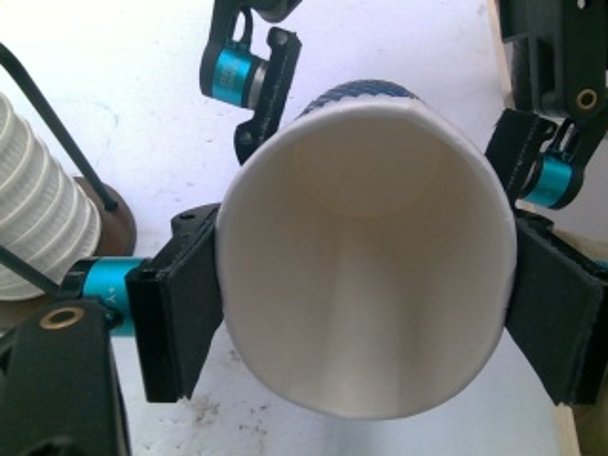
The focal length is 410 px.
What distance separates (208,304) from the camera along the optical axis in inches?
3.40

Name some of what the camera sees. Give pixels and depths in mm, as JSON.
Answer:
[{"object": "cup", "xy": [363, 266], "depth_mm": 139}]

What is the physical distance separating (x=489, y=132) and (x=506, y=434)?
206 mm

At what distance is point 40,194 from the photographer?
0.683 feet

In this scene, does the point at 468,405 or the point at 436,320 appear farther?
the point at 468,405

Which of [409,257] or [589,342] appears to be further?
[409,257]

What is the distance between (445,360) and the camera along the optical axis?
94 millimetres

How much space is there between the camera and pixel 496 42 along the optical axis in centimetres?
35.9

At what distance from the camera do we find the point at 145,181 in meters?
0.30

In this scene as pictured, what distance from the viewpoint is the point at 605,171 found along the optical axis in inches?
41.01

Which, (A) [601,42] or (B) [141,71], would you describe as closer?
(A) [601,42]

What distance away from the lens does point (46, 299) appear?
9.32 inches

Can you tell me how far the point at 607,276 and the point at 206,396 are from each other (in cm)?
19.7

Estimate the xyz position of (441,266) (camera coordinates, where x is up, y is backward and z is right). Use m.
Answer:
(-0.011, -0.111, 0.037)

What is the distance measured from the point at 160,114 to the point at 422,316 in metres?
0.29

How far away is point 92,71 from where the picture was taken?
1.212ft

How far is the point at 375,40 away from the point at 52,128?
0.907 ft

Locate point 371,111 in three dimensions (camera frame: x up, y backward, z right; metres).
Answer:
(0.020, -0.072, 0.012)
